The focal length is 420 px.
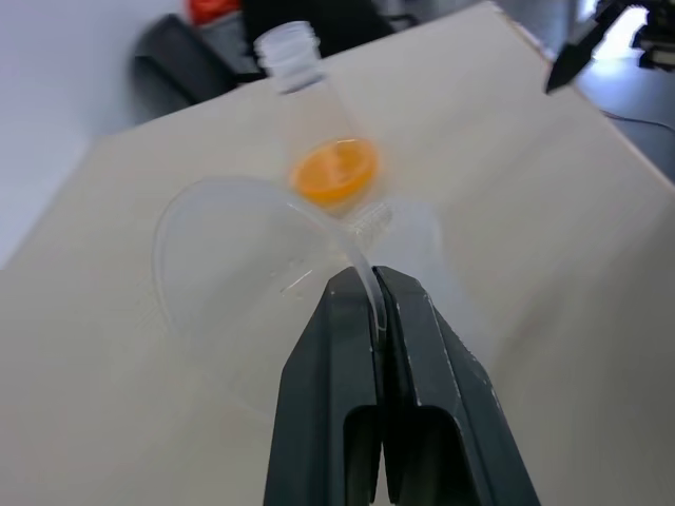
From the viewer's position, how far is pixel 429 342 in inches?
2.59

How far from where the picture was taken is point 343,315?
0.232ft

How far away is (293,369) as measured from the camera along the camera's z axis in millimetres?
64

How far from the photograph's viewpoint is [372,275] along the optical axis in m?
0.08

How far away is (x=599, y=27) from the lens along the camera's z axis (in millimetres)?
249

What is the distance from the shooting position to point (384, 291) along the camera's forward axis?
0.08 m

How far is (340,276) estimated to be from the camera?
8.3cm

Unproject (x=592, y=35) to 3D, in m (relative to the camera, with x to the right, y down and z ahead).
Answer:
(0.156, -0.134, 0.250)

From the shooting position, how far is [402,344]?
65 millimetres

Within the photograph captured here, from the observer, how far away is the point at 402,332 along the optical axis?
0.219 feet
